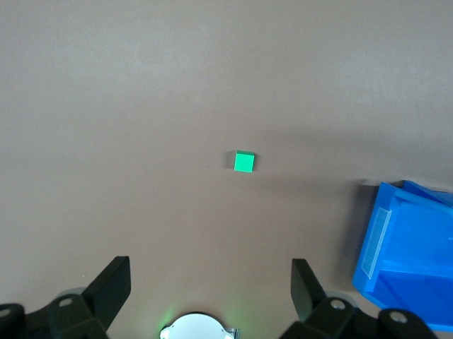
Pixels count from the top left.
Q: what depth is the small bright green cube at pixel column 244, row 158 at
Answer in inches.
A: 21.2 inches
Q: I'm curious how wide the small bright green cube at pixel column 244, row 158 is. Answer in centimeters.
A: 3.5 centimeters
